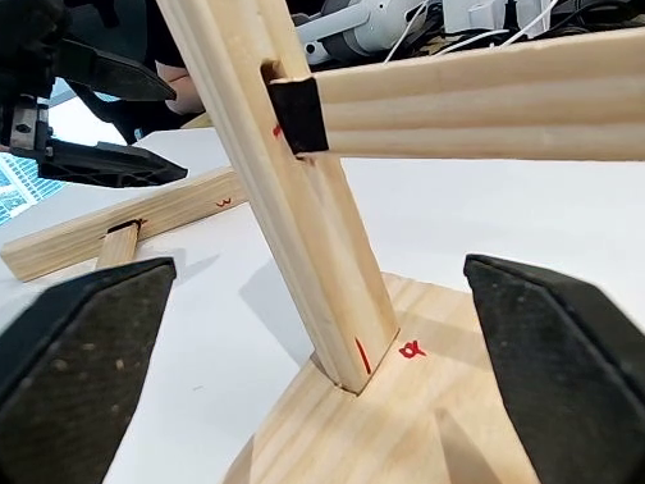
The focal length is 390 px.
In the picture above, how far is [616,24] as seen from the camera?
454mm

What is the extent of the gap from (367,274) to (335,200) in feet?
0.11

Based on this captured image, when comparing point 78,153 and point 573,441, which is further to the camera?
point 78,153

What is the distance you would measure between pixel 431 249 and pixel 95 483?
0.21 m

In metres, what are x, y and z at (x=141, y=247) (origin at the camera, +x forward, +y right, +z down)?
(0.354, -0.166, 0.005)

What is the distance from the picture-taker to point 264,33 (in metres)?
0.12

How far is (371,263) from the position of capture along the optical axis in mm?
156

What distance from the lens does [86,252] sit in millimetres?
359

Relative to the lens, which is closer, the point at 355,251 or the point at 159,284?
the point at 159,284

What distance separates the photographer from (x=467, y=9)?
496mm

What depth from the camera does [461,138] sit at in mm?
95

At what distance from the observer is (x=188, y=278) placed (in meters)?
0.30

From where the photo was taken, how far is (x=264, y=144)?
121 mm

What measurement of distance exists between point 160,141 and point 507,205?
0.54 metres

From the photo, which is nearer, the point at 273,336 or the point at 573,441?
the point at 573,441

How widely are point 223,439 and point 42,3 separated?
219 millimetres

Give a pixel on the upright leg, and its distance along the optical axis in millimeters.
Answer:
(254, 104), 118 millimeters

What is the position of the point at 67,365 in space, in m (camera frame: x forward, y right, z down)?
(0.061, -0.040, 0.019)
